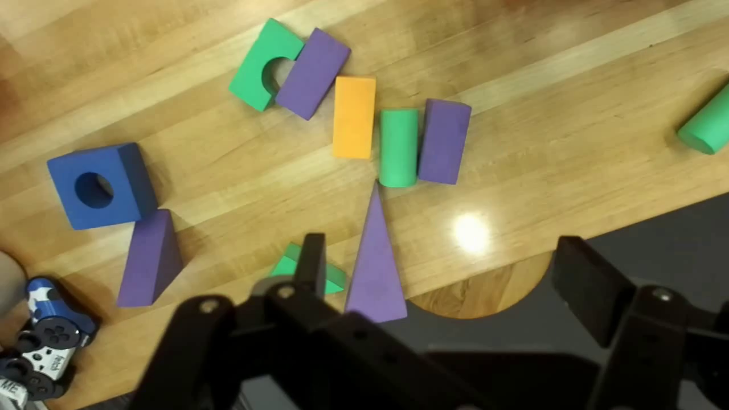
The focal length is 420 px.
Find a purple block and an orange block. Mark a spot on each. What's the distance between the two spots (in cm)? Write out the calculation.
Purple block: pixel (325, 53), depth ≈ 37.5 cm
Orange block: pixel (355, 87), depth ≈ 37.9 cm
Difference across the image ≈ 4.0 cm
Depth difference = 37.9 − 37.5 = 0.4 cm
Distance = √(difference across the image² + depth difference²) = √(4.0² + 0.4²) = 4.0 cm
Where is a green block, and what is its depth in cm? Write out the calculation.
Position in the image: (277, 44)
Edges: (245, 101), (287, 29)
Size in pixels = √((287 − 245)² + (101 − 29)²) = 83 px
Actual size ≈ 7.6 cm
Distance = focal length × actual size ÷ size in pixels = 420 × 7.6 ÷ 83 = 38.5 cm
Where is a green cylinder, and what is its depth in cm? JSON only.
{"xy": [704, 131], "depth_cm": 39.2}
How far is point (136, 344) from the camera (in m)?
0.52
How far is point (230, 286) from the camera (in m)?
0.49
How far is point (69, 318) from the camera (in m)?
0.47
